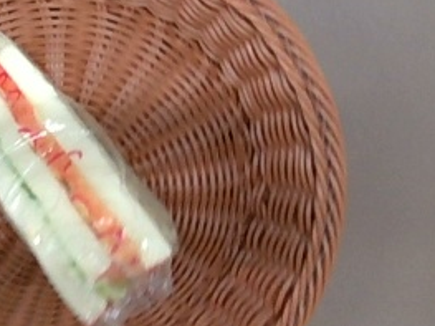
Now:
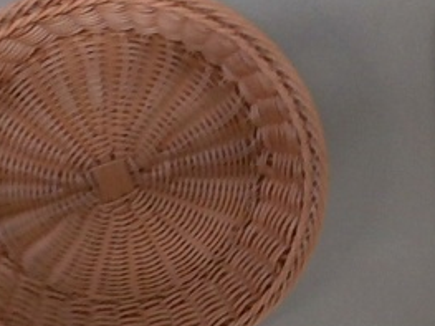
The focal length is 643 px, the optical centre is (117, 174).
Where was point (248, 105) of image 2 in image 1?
[249, 120]
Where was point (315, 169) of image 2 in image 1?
[329, 211]
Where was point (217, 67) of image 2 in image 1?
[216, 63]
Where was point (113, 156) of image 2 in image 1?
hidden
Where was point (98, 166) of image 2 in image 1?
hidden
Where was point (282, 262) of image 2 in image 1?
out of view
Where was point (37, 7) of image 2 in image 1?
out of view
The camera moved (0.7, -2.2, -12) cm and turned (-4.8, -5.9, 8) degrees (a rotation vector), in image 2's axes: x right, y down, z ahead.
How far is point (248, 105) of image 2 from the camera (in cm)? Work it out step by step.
Match in image 1: (249, 120)
Lens distortion: small
Corrected for the turn = (249, 120) rotated by (4.8, 5.9, -8) degrees = (309, 40)
Shift in y = 40 - 105 = -65 px
Pixels from centre = 40 - 174 = -134 px
Depth = (focal length * move down - pixels from centre * move ahead) / shift = (643 * (-2.2) - (-134) * (-12)) / (-65) = (-1414.6 - 1608) / (-65) = -3022.6 / (-65) = 46.5 cm
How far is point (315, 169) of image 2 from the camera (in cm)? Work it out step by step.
Match in image 1: (329, 211)
Lens distortion: small
Corrected for the turn = (329, 211) rotated by (4.8, 5.9, -8) degrees = (405, 122)
Shift in x = 405 - 315 = 90 px
Pixels from centre = 405 - 117 = 288 px
Depth = (focal length * move right - pixels from centre * move ahead) / shift = (643 * 0.7 - 288 * (-12)) / 90 = (450.1 - (-3456)) / 90 = 3906.1 / 90 = 43.4 cm
